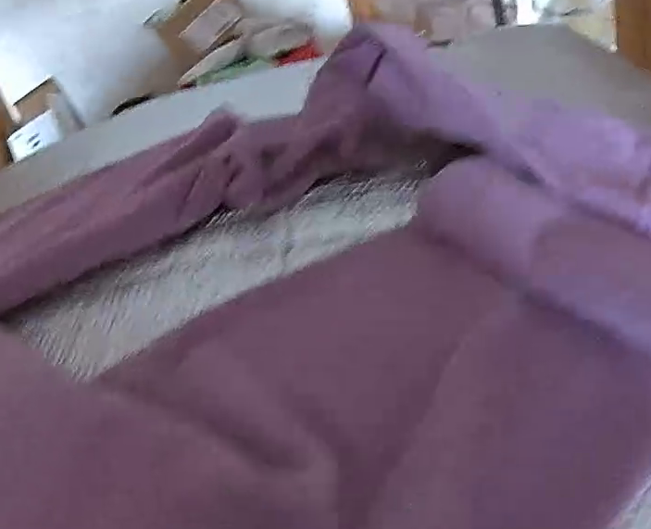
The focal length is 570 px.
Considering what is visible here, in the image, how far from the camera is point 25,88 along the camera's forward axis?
139.9 cm

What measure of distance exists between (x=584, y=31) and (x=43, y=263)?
186.9 cm

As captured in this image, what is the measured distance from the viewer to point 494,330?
7.73 inches

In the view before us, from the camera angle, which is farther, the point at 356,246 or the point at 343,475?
the point at 356,246

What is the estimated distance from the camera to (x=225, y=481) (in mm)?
163

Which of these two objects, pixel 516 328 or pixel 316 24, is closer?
pixel 516 328

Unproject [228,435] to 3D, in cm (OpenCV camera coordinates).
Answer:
(-3.3, 5.7, 18.2)

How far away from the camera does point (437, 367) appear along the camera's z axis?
18.9 cm

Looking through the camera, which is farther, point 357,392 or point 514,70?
point 514,70

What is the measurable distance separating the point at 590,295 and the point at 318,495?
0.383 feet

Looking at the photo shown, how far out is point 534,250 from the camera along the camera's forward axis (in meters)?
0.208

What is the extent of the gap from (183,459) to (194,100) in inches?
19.44

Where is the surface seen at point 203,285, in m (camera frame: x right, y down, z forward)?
(-0.062, 0.010, 0.285)

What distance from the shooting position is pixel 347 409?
184 mm

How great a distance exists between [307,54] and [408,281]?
1.117 metres

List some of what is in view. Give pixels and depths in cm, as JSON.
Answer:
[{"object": "sleeve", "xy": [578, 165], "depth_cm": 24.1}]

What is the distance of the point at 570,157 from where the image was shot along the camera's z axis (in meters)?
0.245

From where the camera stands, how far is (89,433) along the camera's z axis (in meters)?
0.194
